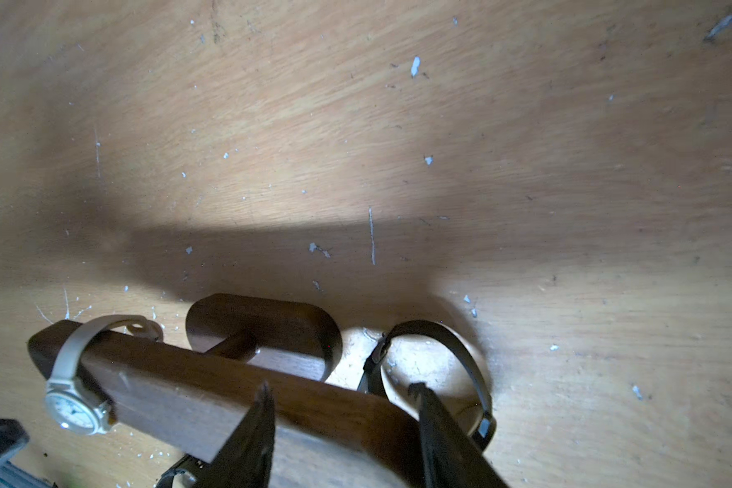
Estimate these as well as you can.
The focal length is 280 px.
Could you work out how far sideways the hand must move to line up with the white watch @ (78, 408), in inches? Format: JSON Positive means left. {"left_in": 5.4}
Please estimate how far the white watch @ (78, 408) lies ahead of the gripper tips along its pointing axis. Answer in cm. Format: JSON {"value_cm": 3.1}
